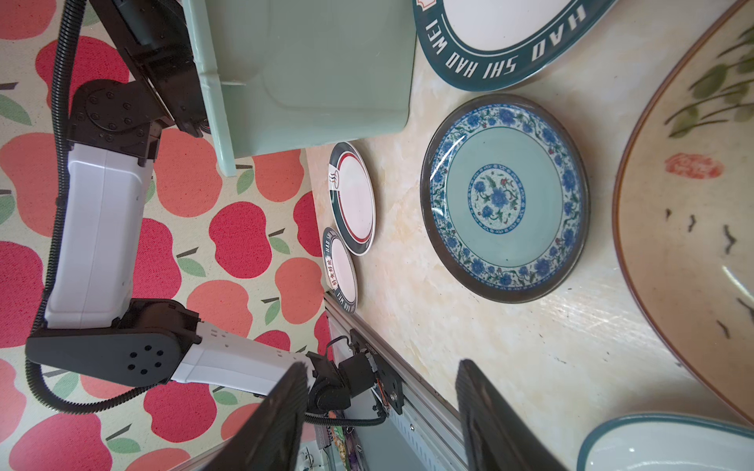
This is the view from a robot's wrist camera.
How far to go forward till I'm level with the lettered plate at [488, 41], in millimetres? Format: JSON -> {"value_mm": 172}
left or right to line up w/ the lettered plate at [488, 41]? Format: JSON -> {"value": "right"}
